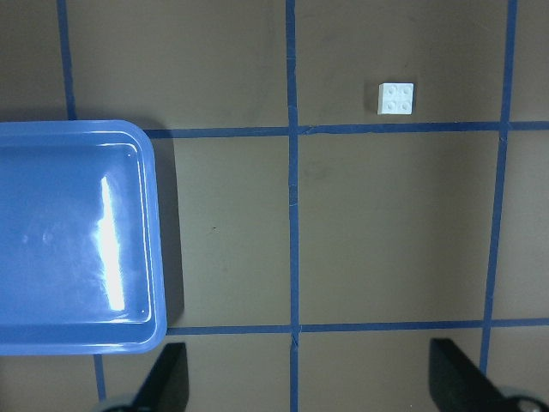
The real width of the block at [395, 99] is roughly 3.5cm.
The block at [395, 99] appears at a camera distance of 42.2cm.
